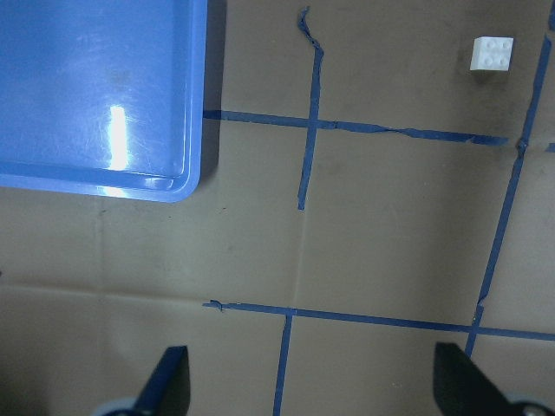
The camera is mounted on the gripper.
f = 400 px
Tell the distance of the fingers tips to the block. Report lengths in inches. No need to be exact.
~15 in
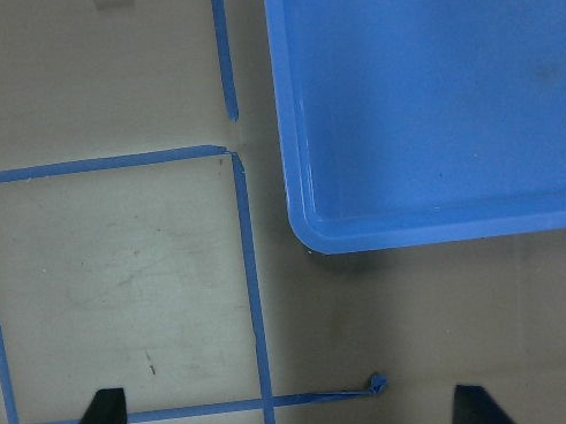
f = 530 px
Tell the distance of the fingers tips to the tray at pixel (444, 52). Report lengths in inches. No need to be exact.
~15 in
